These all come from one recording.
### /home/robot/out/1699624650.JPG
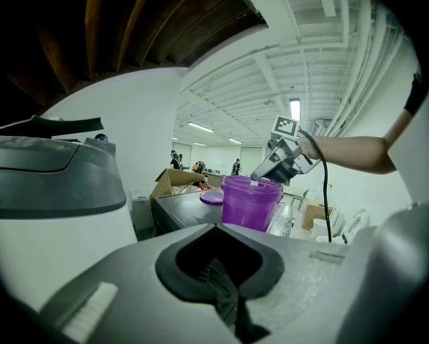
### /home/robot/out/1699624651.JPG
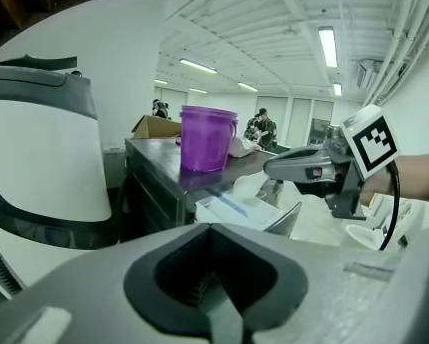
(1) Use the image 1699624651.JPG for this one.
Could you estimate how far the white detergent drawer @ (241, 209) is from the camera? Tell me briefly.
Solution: The depth of the white detergent drawer @ (241, 209) is 0.35 metres.
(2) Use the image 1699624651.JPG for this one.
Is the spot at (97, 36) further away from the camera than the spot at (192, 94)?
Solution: no
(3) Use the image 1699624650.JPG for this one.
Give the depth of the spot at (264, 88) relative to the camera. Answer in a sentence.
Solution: Along the camera's viewing axis, the spot at (264, 88) is 1.69 metres out.
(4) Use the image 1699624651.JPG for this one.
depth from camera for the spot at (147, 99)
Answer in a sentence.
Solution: The spot at (147, 99) lies at roughly 1.47 metres from the camera.
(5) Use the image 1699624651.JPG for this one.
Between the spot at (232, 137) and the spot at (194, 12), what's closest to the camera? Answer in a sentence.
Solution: Of the spot at (232, 137) and the spot at (194, 12), the lower depth value goes to the spot at (232, 137).
